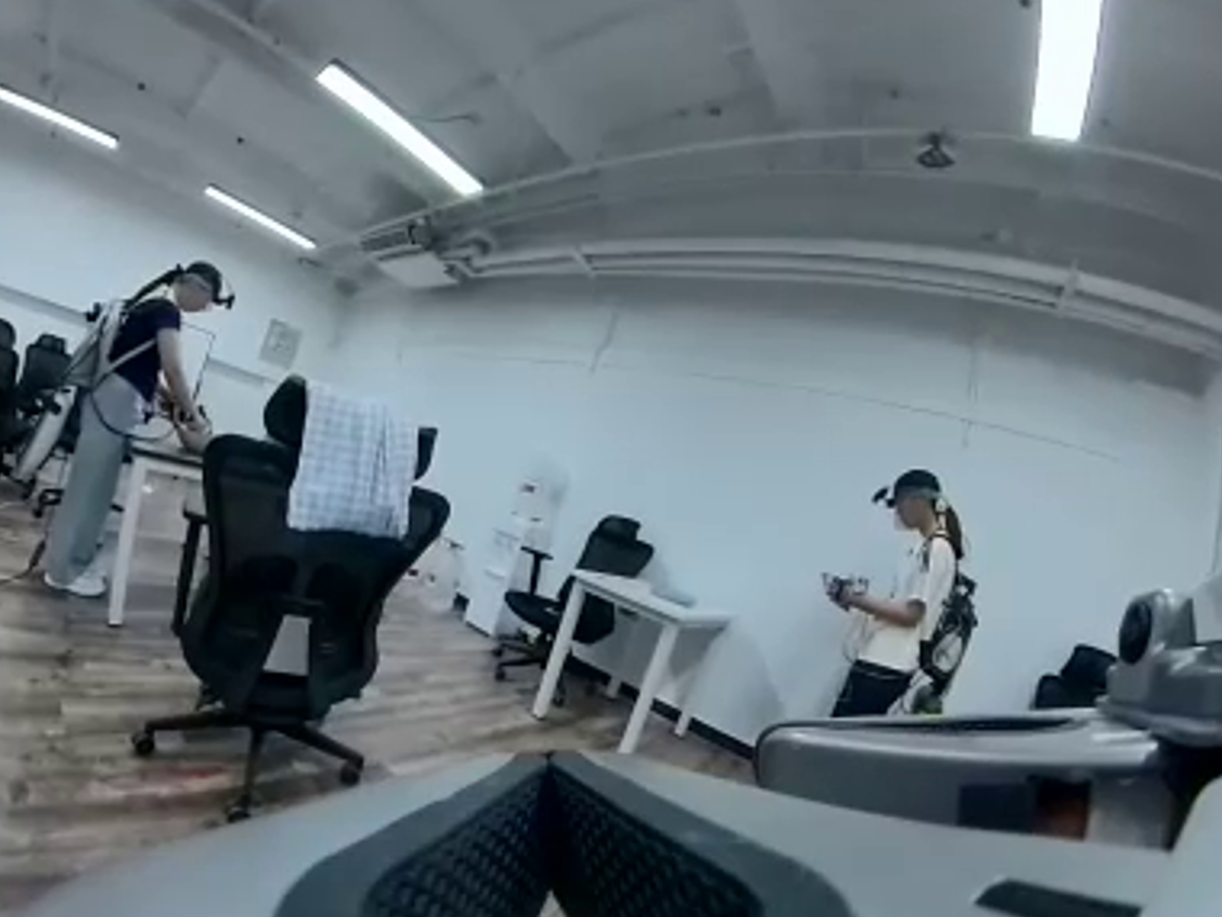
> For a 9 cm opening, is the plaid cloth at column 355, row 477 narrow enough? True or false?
false
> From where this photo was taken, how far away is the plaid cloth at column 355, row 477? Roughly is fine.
Roughly 0.76 m.
